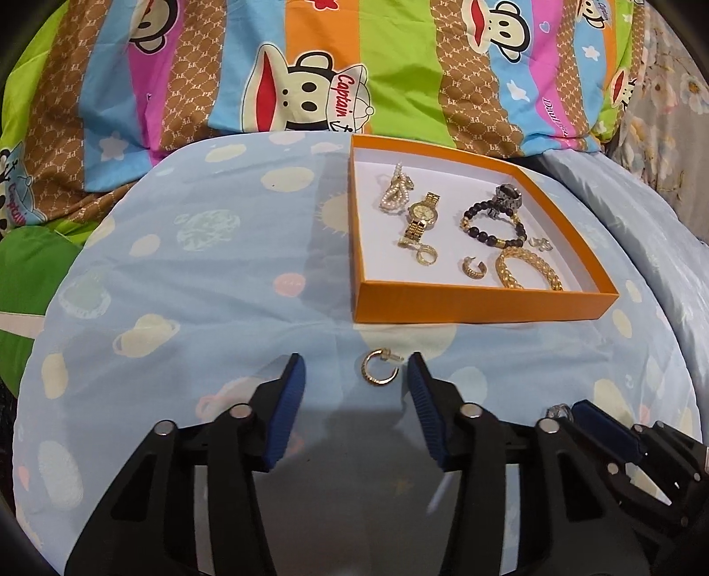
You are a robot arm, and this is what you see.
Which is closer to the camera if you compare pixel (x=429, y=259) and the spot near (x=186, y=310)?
spot near (x=186, y=310)

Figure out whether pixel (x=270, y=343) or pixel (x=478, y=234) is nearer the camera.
pixel (x=270, y=343)

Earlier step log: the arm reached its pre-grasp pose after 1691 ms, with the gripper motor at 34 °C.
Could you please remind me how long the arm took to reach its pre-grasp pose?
The arm took 1691 ms to reach its pre-grasp pose.

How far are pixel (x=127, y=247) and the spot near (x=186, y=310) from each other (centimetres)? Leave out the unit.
10.2

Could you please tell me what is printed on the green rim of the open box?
The box's rim is orange, not green.

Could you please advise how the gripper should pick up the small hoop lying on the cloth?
Close the fingers gently around the hoop and lift it slowly so that it doesn't bend or slip.

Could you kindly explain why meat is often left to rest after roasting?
Resting lets the juices settle back through the meat, so less is lost when it is carved.

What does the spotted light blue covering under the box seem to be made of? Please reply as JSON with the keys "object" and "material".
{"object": "spotted light blue covering", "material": "fabric"}

